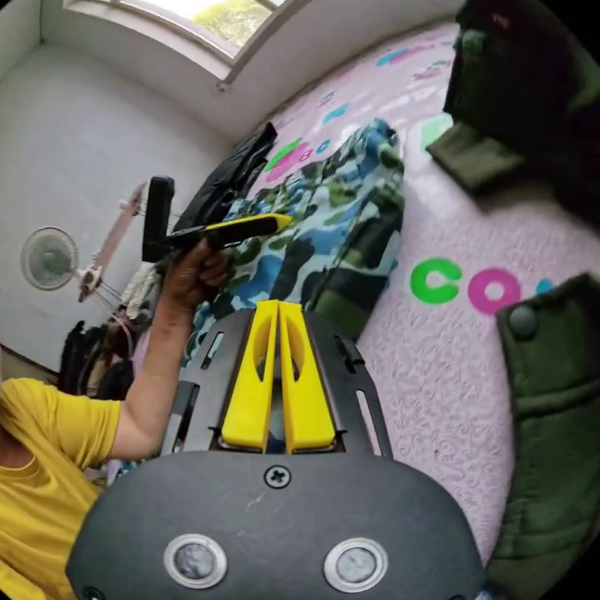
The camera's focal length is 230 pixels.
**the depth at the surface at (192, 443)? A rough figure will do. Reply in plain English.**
The surface at (192, 443) sits 2 inches from the camera.

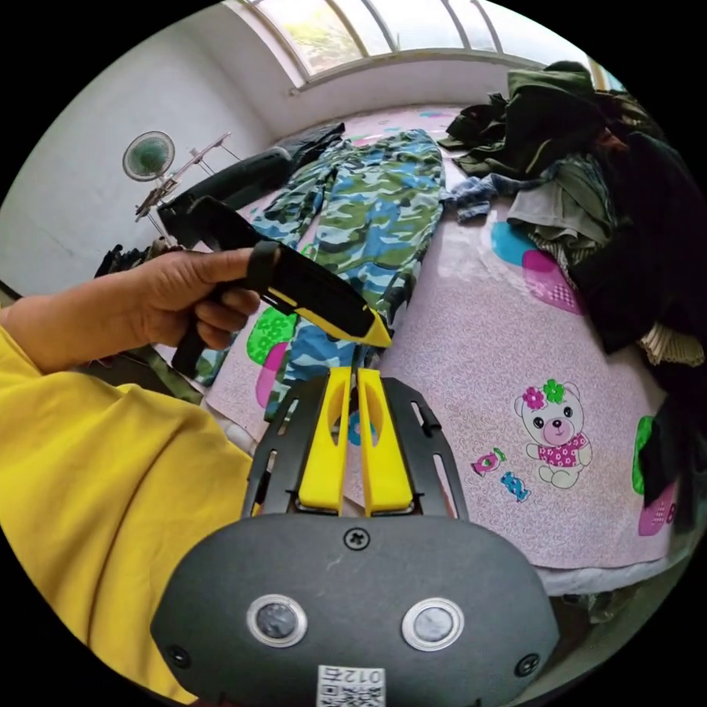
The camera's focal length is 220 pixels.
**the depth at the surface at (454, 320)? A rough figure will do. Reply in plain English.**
The surface at (454, 320) sits 12 inches from the camera.

